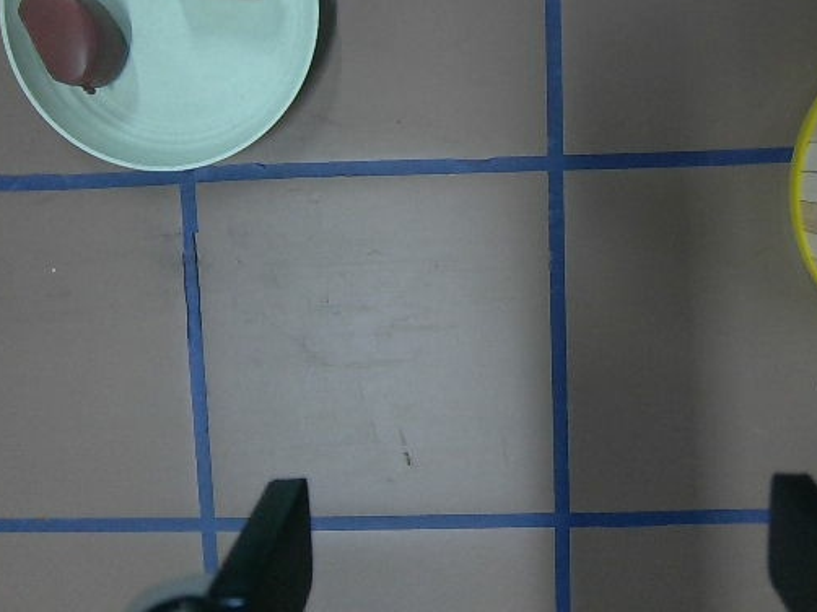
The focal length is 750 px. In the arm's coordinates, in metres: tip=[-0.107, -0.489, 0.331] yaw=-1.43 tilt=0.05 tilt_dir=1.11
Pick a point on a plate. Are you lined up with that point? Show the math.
Plate: pixel (217, 67)
Spot straight below the gripper: (517, 272)
Offset right in the picture ≈ -0.192 m
Offset up in the picture ≈ 0.134 m
Picture right, in the arm's axes = (cos(yaw), sin(yaw)) = (cos(-1.43), sin(-1.43)) = (0.140, -0.990)
Picture up, in the arm's axes = (-sin(yaw), cos(yaw)) = (0.990, 0.140)
Move = offset right × picture right + offset up × picture up = -0.192 × (0.140, -0.990) + 0.134 × (0.990, 0.140) = (0.106, 0.209) m
Target = tip + move = (-0.107, -0.489) + (0.106, 0.209) = (-0.001, -0.280) m
Distance to move = √(0.106² + 0.209²) = 0.234 m
Lined up (within 0.02 m)? 0.234 ≥ 0.02, so no
